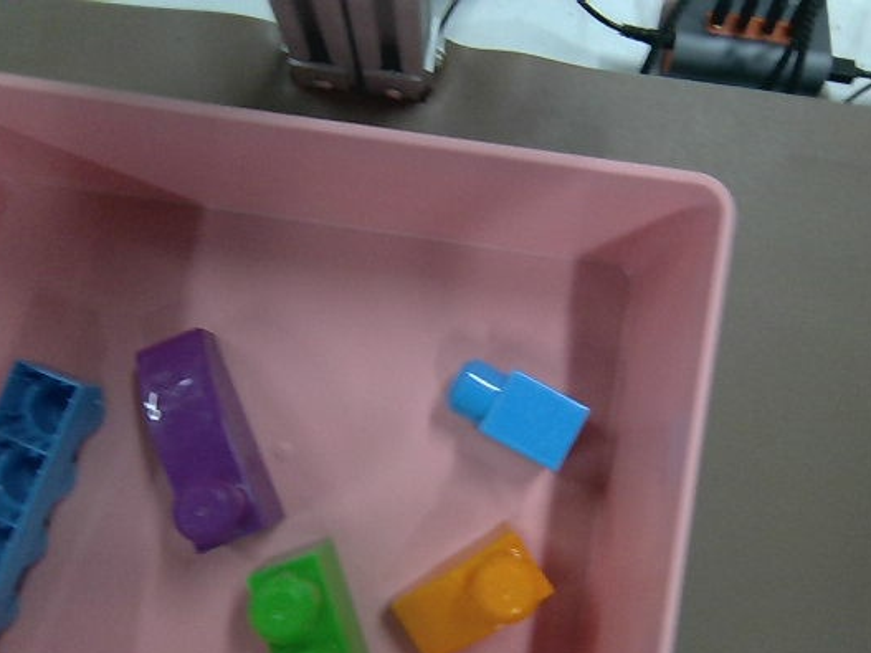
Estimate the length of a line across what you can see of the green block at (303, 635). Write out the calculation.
Physical span: about 4.1 cm
Endpoints: (270, 647), (357, 618)
Span in pixels = sqrt((357 - 270)^2 + (647 - 618)^2) = 92 px
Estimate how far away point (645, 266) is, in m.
0.35
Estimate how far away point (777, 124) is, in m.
0.37
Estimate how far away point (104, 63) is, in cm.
36.9
